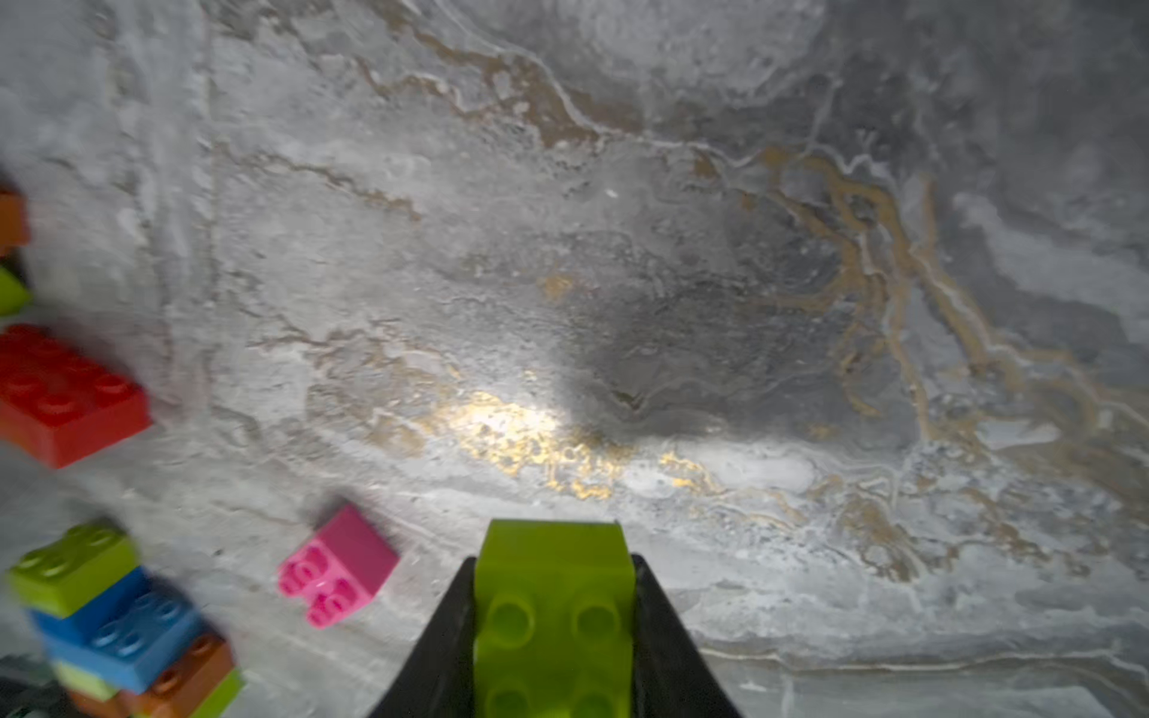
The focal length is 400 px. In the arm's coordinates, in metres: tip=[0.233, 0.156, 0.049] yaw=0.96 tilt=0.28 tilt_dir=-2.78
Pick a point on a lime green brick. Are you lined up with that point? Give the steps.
Lime green brick: at (553, 596)
Spot straight below the gripper: (559, 580)
Error right in the picture ≈ 0.003 m
Error up in the picture ≈ 0.012 m, ignoring height (the point only appears below the landing spot because of the viewpoint)
Picture right, in the arm's axes = (cos(yaw), sin(yaw)) = (cos(0.96), sin(0.96)) = (0.574, 0.819)
Picture up, in the arm's axes = (-sin(yaw), cos(yaw)) = (-0.819, 0.574)
Move = error right × picture right + error up × picture up = 0.003 × (0.574, 0.819) + 0.012 × (-0.819, 0.574) = (-0.008, 0.009) m
Goal = tip + move = (0.233, 0.156) + (-0.008, 0.009) = (0.225, 0.165) m
Distance to move = √((-0.008)² + 0.009²) = 0.012 m
Lined up (within 0.02 m)? 0.012 < 0.02, so yes
